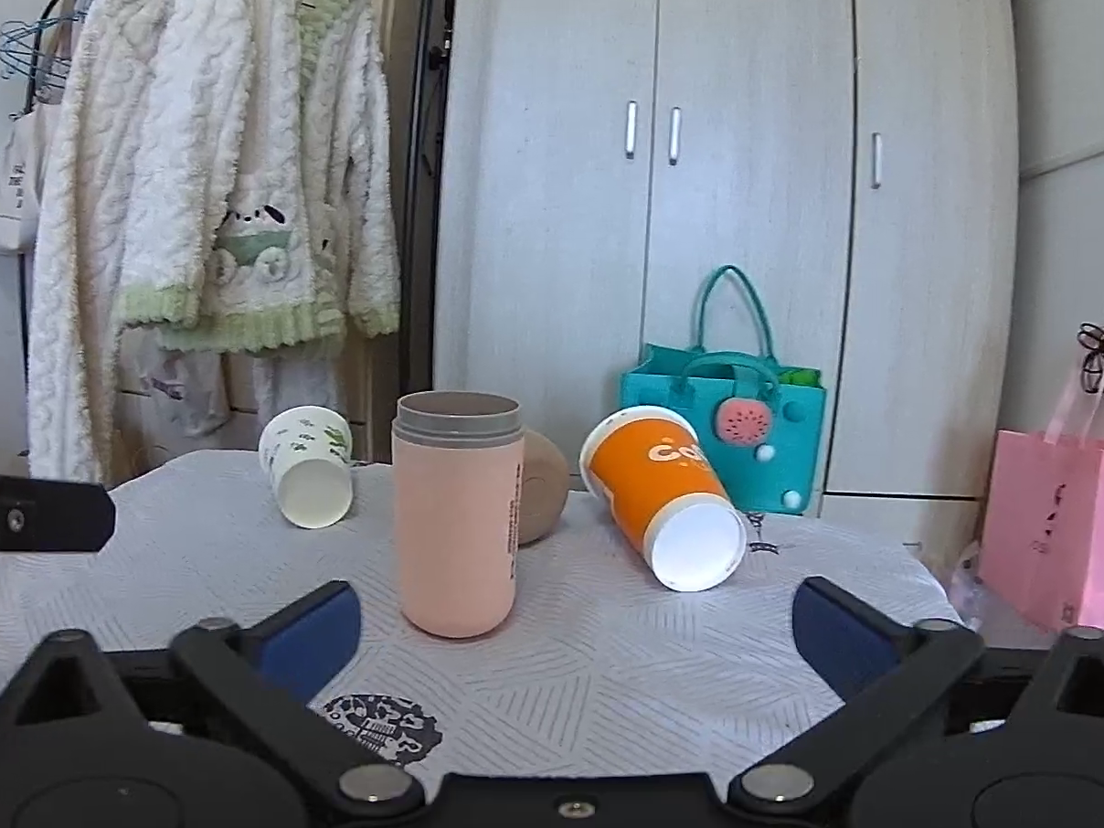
Give your best guess for how wide the orange cup is. Reply in plain English.
Measured across, the orange cup comes to 0.069 m.

The pink paper bag @ 1056,526 from the orange cup @ 664,494, distance? Reply in plain English.
The pink paper bag @ 1056,526 and the orange cup sit about 0.742 m from each other.

What is the distance between the teal bag @ 724,435 and the cover @ 542,490, measured point to point? Reply in plain English.
Measured in 3D, the distance from the teal bag @ 724,435 to the cover is 0.552 m.

